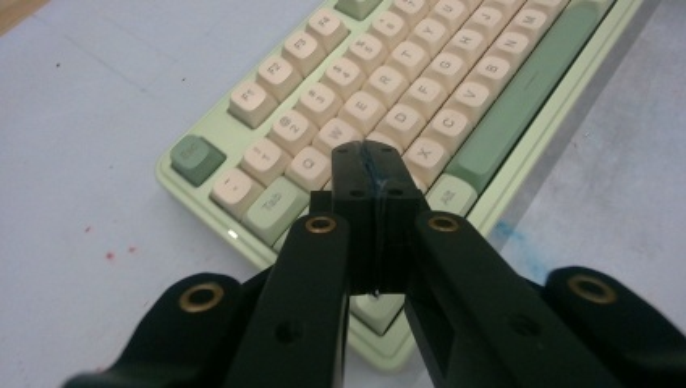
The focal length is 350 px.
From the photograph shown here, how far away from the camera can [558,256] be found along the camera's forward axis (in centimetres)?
15.4

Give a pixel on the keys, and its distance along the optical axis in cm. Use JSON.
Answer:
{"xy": [381, 105], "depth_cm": 16.5}

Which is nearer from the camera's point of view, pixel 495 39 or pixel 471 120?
pixel 471 120

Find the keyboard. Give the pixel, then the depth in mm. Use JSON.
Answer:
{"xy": [568, 49], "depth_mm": 166}

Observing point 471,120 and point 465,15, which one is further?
point 465,15

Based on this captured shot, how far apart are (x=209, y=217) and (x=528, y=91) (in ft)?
0.51

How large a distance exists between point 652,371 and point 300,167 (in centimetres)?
12.7

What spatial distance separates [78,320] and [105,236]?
0.04 metres

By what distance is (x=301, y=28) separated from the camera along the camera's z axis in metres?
0.18

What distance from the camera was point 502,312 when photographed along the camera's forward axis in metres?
0.05

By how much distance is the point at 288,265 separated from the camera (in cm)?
6.5

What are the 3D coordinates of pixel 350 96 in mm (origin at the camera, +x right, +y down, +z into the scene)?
(3, -48, 170)

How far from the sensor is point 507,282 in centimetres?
6.1

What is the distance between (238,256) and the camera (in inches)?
6.82

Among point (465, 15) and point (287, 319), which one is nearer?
point (287, 319)

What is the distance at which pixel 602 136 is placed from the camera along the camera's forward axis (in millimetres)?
175

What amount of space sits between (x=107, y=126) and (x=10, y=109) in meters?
0.08

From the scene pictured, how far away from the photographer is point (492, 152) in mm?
148

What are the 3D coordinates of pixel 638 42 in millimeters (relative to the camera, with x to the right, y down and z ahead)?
(166, -86, 196)
